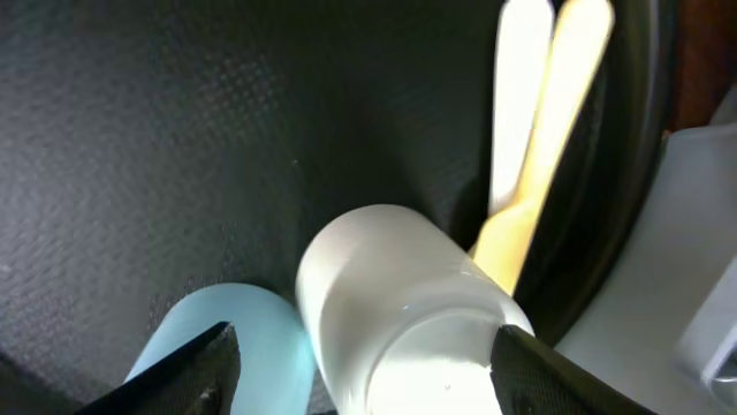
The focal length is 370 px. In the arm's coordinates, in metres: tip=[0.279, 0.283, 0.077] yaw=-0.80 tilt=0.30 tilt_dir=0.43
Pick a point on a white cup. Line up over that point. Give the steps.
White cup: pixel (402, 311)
Spot straight below the gripper: (364, 343)
Error right in the picture: about 0.009 m
Error up in the picture: about 0.009 m
Picture right, in the arm's axes = (cos(yaw), sin(yaw)) = (cos(-0.80), sin(-0.80)) = (0.697, -0.717)
Picture up, in the arm's axes = (-sin(yaw), cos(yaw)) = (0.717, 0.697)
Move = error right * picture right + error up * picture up = 0.009 * (0.697, -0.717) + 0.009 * (0.717, 0.697) = (0.013, 0.000) m
New position = tip + move = (0.279, 0.283) + (0.013, 0.000) = (0.292, 0.283) m
Length of the move = sqrt(0.013^2 + 0.000^2) = 0.013 m
Lined up to begin with (within 0.02 m)? 0.013 < 0.02, so yes
